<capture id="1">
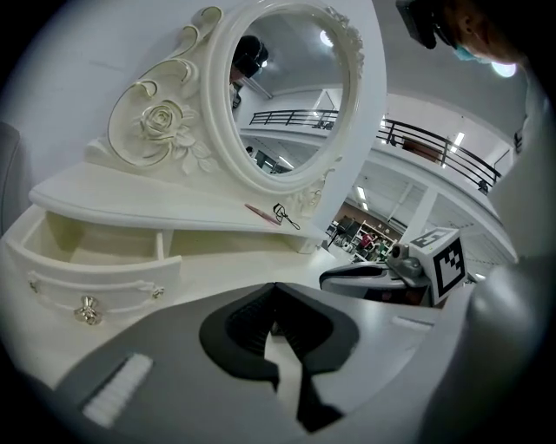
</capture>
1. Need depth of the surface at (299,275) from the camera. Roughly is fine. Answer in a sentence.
The photo places the surface at (299,275) at a depth of 33 cm.
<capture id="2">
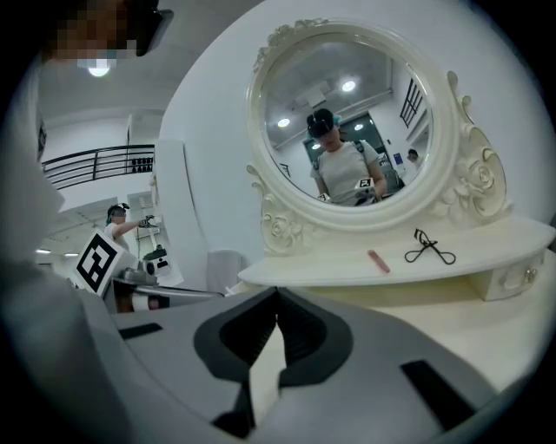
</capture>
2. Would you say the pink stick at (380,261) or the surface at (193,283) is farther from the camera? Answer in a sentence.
From the camera's viewpoint, the farther of the pink stick at (380,261) and the surface at (193,283) is the surface at (193,283).
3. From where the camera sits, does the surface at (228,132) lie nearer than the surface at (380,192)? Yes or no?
no
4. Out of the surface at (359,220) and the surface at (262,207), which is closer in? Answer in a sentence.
The nearer to the camera, of the surface at (359,220) and the surface at (262,207), is the surface at (359,220).
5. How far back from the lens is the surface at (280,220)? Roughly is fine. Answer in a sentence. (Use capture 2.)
Measured from the camera, the surface at (280,220) is 37 cm away.
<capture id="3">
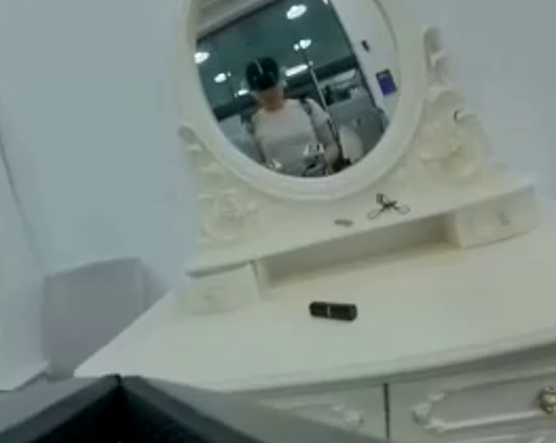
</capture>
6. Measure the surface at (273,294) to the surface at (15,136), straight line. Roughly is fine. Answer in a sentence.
Going straight from the surface at (273,294) to the surface at (15,136) covers 106 cm.
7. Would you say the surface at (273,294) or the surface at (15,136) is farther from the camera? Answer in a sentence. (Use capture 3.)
Measured from the camera, the farther of the surface at (273,294) and the surface at (15,136) is the surface at (15,136).
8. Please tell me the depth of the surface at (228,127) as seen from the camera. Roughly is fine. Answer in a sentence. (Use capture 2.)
From the lens, the surface at (228,127) is about 52 cm away.
